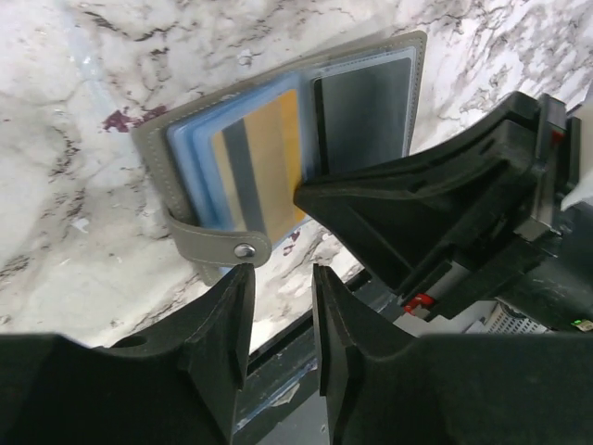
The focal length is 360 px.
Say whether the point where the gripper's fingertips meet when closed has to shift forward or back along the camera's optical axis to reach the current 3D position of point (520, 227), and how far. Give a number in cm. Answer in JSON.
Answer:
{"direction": "back", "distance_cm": 3.0}

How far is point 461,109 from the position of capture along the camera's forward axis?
0.310 meters

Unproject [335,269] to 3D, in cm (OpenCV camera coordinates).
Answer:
(3.1, 3.6, 30.9)

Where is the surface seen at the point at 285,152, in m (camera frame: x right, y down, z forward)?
(-0.007, -0.039, 0.191)

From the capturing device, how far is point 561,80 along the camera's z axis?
1.387ft

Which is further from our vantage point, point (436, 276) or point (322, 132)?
point (322, 132)

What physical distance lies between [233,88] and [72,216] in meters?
0.088

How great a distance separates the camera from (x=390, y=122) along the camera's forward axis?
22.3 centimetres

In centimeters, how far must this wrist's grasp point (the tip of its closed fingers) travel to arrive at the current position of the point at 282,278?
11.9

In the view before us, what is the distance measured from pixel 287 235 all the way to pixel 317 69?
9.8 centimetres

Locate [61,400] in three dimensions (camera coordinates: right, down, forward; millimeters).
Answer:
(-22, 16, 33)

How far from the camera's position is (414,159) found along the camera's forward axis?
0.177 meters

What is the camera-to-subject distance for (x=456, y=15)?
241mm

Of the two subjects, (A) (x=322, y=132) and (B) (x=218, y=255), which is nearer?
(B) (x=218, y=255)

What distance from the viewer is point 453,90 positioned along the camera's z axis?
0.285 metres

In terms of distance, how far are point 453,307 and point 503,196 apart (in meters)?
0.061

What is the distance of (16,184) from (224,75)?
92mm

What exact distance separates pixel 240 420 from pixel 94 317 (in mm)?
116

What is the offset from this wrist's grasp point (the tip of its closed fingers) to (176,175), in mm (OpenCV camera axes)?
(-48, -42, 12)

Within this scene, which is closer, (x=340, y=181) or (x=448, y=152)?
(x=448, y=152)

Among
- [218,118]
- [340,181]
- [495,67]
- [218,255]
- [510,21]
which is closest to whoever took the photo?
[218,118]

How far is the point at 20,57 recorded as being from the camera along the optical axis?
4.49 inches

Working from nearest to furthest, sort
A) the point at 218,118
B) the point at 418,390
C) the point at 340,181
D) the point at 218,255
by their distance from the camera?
the point at 418,390 → the point at 218,118 → the point at 218,255 → the point at 340,181

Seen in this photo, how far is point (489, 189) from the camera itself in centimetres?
13.3

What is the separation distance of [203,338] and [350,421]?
0.032 meters

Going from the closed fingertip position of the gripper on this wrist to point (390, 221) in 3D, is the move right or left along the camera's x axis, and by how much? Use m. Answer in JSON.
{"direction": "right", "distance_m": 0.053}

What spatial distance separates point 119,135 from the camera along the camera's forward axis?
0.145 metres
